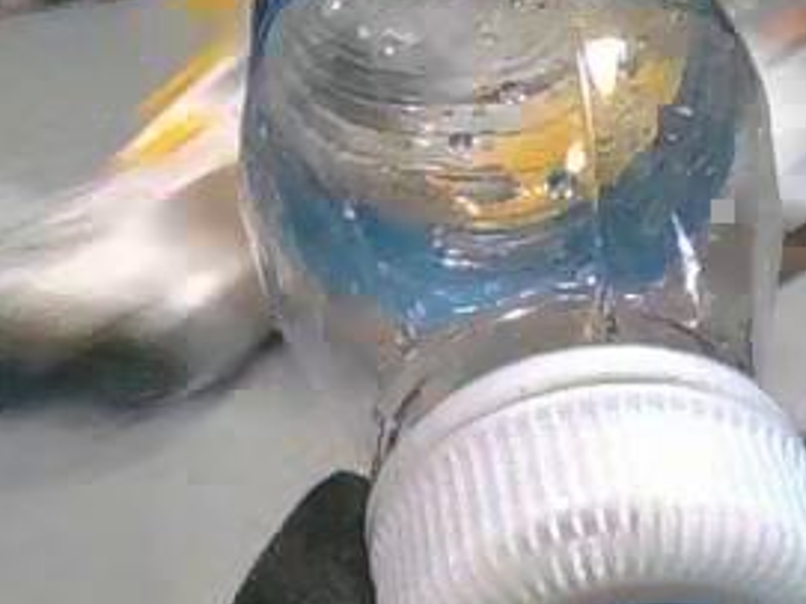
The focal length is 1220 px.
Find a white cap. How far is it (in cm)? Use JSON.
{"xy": [614, 587], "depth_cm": 6.5}
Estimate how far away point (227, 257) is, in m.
0.355
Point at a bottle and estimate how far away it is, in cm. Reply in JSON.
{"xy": [516, 221], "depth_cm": 9.6}
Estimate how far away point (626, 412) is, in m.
0.069
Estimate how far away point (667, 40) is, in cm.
10.3
